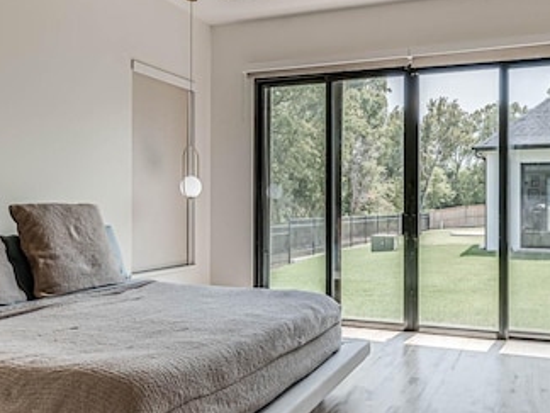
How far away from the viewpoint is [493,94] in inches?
157

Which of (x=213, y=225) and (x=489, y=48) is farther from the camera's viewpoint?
(x=213, y=225)

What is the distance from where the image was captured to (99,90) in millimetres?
4043

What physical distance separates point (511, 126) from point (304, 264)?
2.25m

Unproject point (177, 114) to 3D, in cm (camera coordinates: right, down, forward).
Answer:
(-83, -81, 485)

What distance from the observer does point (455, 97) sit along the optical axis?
13.6 feet

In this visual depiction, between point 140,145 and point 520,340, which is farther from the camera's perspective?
point 140,145

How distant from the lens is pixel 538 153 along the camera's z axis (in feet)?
12.4

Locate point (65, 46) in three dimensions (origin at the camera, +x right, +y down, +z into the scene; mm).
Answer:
(-1366, -1065, 3796)

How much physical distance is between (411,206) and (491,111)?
1036 millimetres

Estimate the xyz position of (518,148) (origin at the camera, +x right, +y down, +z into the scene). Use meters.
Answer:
(1.99, -0.47, 3.85)

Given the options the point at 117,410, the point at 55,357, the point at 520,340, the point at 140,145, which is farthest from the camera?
the point at 140,145

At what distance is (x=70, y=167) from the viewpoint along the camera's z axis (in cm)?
384

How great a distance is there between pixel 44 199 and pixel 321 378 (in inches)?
90.1

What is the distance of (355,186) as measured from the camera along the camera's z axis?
15.0 ft

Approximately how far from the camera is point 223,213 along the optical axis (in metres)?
5.13

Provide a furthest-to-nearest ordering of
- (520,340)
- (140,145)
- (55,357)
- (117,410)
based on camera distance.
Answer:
(140,145) > (520,340) > (55,357) > (117,410)

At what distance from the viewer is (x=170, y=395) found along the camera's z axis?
5.10 ft

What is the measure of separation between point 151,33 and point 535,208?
3477 millimetres

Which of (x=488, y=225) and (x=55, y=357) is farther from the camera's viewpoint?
(x=488, y=225)

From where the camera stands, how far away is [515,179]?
3.85 metres

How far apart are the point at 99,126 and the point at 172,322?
2245mm

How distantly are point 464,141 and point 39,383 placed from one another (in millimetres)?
3558
